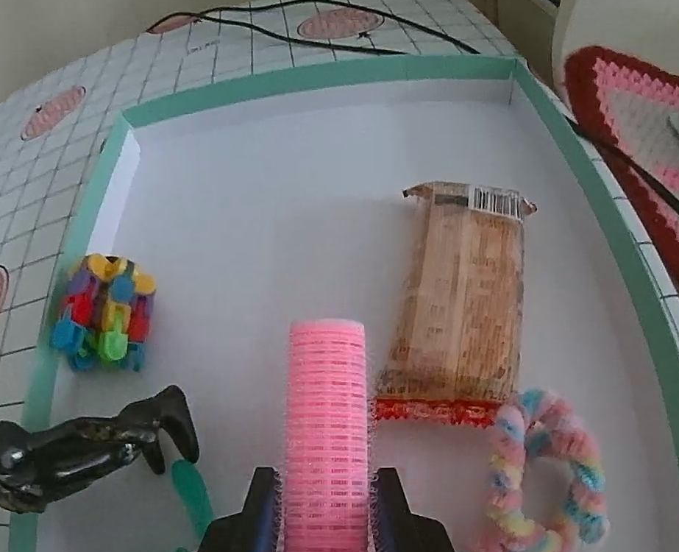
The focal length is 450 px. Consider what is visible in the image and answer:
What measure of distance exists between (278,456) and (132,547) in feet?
0.21

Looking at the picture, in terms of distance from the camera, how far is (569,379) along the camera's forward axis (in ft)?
0.48

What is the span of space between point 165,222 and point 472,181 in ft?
0.48

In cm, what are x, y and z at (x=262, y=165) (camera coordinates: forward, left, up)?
(22.4, 3.8, 5.6)

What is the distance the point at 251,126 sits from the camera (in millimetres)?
245

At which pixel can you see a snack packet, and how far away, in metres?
(459,299), 0.144 metres

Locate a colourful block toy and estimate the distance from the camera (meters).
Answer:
(106, 314), 0.150 meters

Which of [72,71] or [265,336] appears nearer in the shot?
[265,336]

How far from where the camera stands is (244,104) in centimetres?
24.7

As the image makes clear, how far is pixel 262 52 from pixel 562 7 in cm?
20.9

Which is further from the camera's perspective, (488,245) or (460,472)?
(488,245)

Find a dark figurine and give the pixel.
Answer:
[91,454]

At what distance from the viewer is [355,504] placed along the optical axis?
0.10m

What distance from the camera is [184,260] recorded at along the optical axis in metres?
0.20

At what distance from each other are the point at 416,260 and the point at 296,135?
11.5cm

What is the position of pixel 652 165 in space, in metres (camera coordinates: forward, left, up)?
(0.222, -0.188, 0.076)

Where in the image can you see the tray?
(617, 226)

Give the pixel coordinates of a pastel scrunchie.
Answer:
(547, 476)

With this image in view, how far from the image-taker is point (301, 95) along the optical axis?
0.817ft

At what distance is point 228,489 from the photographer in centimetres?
13.8

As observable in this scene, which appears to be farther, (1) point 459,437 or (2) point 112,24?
(2) point 112,24

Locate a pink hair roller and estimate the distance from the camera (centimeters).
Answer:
(326, 432), 10.2 centimeters

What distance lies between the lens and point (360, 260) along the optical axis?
18.4 centimetres
